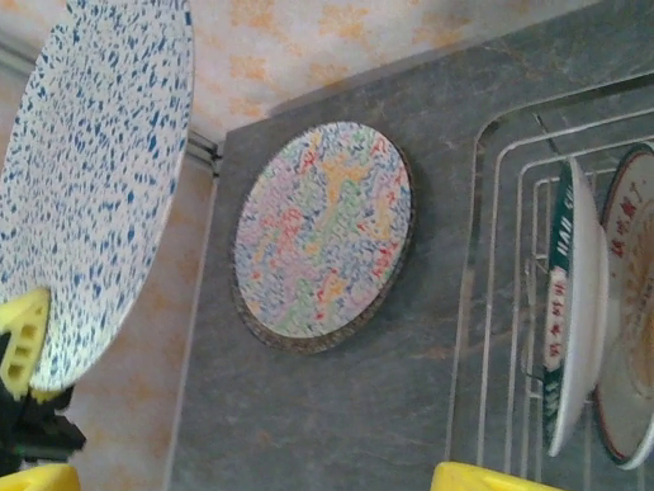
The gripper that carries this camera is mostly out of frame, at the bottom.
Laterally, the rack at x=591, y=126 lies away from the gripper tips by 27.1 cm right.
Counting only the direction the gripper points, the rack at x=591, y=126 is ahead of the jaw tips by 34.7 cm.
